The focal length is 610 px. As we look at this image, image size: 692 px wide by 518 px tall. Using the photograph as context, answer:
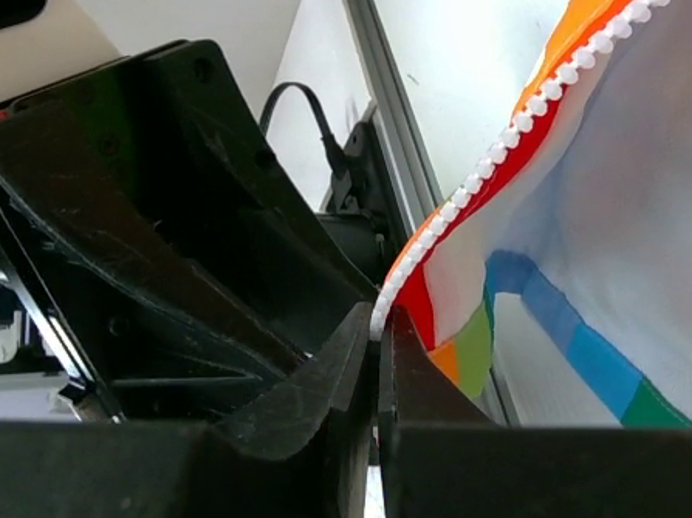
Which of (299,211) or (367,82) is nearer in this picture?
(299,211)

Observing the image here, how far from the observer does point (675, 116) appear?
0.646 ft

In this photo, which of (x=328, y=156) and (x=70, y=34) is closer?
(x=70, y=34)

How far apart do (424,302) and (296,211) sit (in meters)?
0.058

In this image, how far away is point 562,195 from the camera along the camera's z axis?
24.6cm

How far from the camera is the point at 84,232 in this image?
0.153 m

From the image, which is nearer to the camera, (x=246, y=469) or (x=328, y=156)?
(x=246, y=469)

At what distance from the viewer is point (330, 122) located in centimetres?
49.3

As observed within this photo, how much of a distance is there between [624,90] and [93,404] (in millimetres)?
208

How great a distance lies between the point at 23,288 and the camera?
0.581 feet

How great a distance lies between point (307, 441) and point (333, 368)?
0.108 feet

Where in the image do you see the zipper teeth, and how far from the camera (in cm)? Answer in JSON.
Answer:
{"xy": [537, 105], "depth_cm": 9.6}

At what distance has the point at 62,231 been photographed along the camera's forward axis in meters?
0.150

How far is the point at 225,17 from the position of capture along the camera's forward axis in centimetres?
56.9

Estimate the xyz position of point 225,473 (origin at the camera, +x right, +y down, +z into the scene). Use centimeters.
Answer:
(-0.7, 1.3, 3.8)

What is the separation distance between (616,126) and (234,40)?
1.505 ft

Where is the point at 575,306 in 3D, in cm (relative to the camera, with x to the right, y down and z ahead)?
(9.5, 2.0, 24.4)

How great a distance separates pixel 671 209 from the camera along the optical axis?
0.200m
